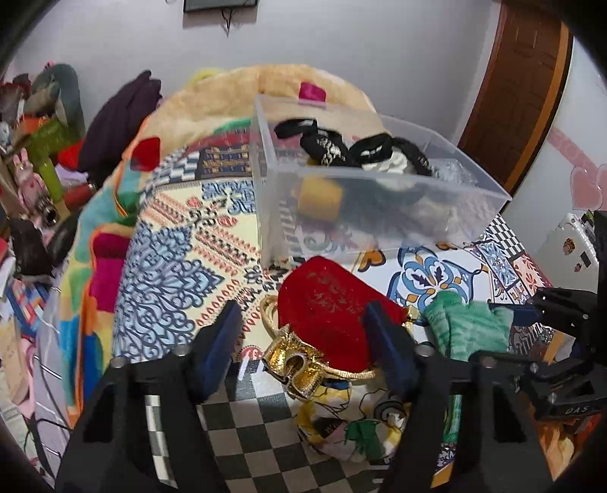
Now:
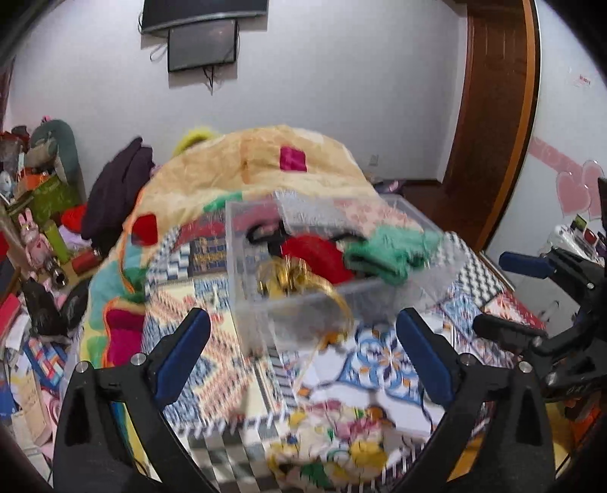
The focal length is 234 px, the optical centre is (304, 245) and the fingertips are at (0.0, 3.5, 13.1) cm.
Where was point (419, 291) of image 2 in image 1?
[456, 228]
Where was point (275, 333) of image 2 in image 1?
[303, 241]
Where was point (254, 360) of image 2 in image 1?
[276, 274]
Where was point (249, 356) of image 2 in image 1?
[269, 269]
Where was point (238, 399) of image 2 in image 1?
[251, 324]
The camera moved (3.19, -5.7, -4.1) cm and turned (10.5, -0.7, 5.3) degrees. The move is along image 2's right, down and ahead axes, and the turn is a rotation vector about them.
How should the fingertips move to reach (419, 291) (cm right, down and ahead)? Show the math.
In image 1: (456, 228)
Lens distortion: too large to triangulate
Depth by eye ~ 22.5 cm
Right of the camera ~ 12.4 cm
Down from the camera ~ 5.0 cm
Offset = (right, down, depth) - fingertips = (12.4, 5.0, 22.5) - (0.0, 3.5, 13.1) = (12.4, 1.5, 9.4) cm
Between the fingers? no
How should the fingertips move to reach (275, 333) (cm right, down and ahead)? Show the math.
In image 1: (303, 241)
Lens distortion: too large to triangulate
Depth by eye ~ 18.7 cm
Right of the camera ~ -2.4 cm
Down from the camera ~ 7.5 cm
Offset = (right, down, depth) - fingertips = (-2.4, 7.5, 18.7) - (0.0, 3.5, 13.1) = (-2.4, 4.0, 5.6) cm
Between the fingers? no
